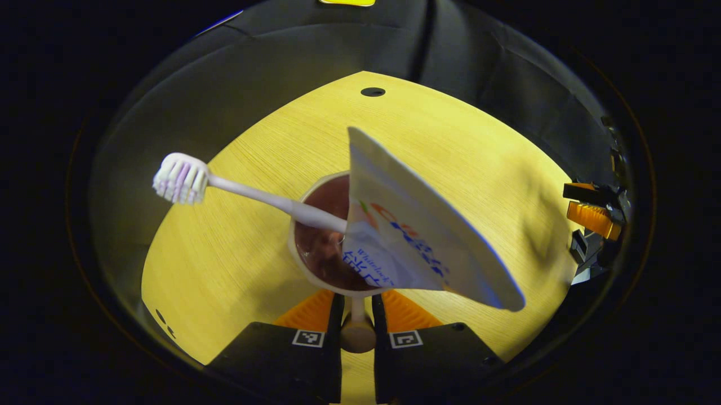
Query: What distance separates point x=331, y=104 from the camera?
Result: Depth: 30.0 centimetres.
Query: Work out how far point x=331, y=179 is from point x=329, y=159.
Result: I'd say 16.1 centimetres.
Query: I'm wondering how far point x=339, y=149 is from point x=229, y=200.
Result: About 19.1 centimetres apart.
